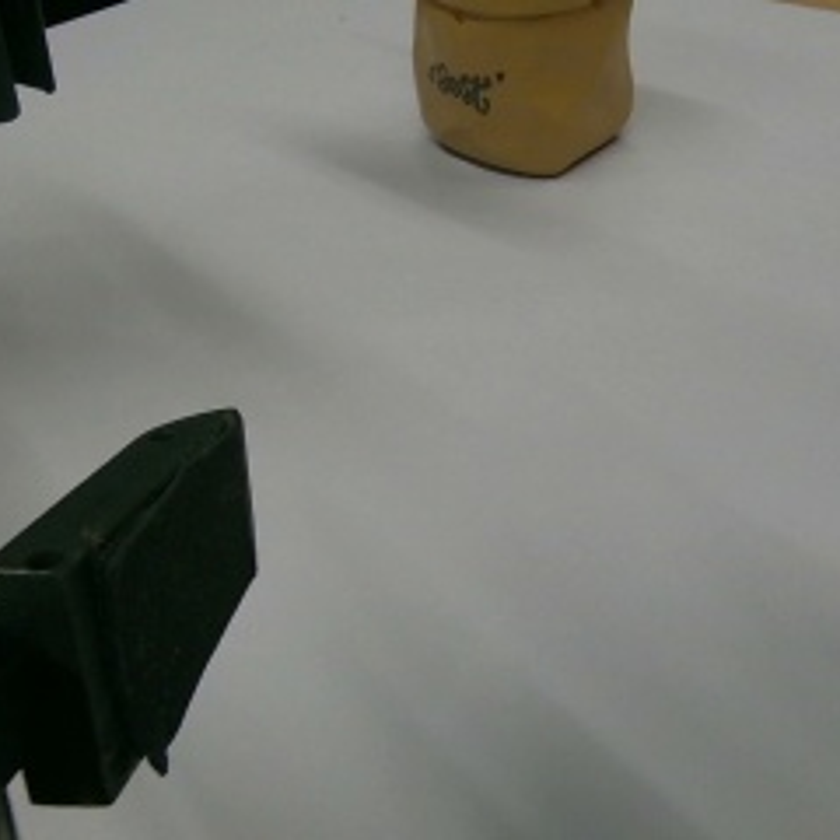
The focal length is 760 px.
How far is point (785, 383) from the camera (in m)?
0.201
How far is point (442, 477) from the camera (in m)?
0.189
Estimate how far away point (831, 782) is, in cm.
13.3
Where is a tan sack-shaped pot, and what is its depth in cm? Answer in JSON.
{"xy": [519, 61], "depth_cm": 25.5}
